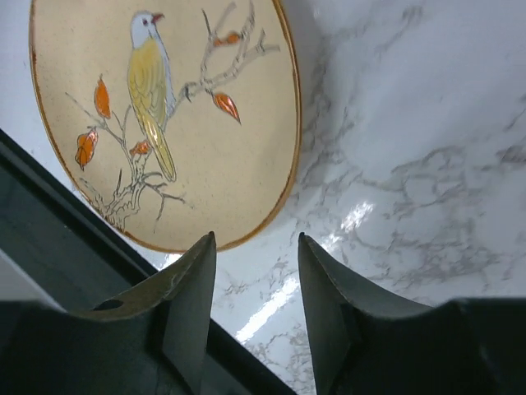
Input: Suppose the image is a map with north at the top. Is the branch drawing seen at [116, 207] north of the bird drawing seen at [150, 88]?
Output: no
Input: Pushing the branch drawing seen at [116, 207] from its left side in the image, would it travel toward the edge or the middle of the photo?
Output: the middle
